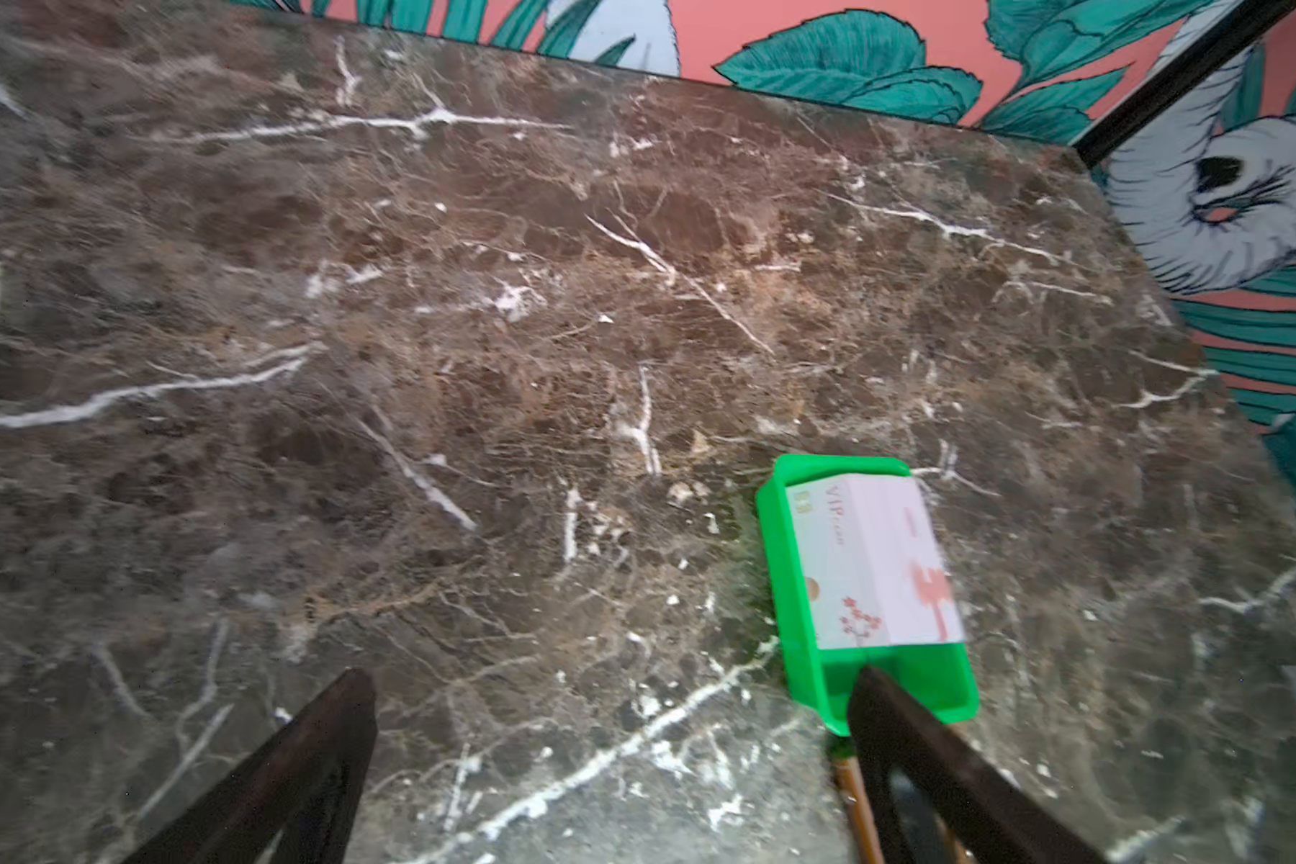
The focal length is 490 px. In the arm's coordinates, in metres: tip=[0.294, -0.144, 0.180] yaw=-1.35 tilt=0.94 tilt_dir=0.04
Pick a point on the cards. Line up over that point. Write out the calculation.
Cards: at (869, 561)
Spot straight below the gripper: (518, 682)
Error right in the image ≈ 0.180 m
Error up in the image ≈ 0.054 m
Image right, in the arm's axes = (cos(yaw), sin(yaw)) = (cos(-1.35), sin(-1.35)) = (0.219, -0.976)
Image up, in the arm's axes = (-sin(yaw), cos(yaw)) = (0.976, 0.219)
Move = error right × image right + error up × image up = 0.180 × (0.219, -0.976) + 0.054 × (0.976, 0.219) = (0.092, -0.164) m
Target = tip + move = (0.294, -0.144) + (0.092, -0.164) = (0.386, -0.308) m
Length of the move = √(0.092² + (-0.164)²) = 0.188 m
Lined up before moving (within 0.02 m)? 0.188 ≥ 0.02, so no
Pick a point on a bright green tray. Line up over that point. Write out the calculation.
Bright green tray: at (939, 677)
Spot straight below the gripper: (518, 682)
Error right in the image ≈ 0.227 m
Error up in the image ≈ 0.000 m
Image right, in the arm's axes = (cos(yaw), sin(yaw)) = (cos(-1.35), sin(-1.35)) = (0.219, -0.976)
Image up, in the arm's axes = (-sin(yaw), cos(yaw)) = (0.976, 0.219)
Move = error right × image right + error up × image up = 0.227 × (0.219, -0.976) + 0.000 × (0.976, 0.219) = (0.050, -0.222) m
Target = tip + move = (0.294, -0.144) + (0.050, -0.222) = (0.344, -0.366) m
Length of the move = √(0.050² + (-0.222)²) = 0.228 m
Lined up before moving (within 0.02 m)? 0.228 ≥ 0.02, so no
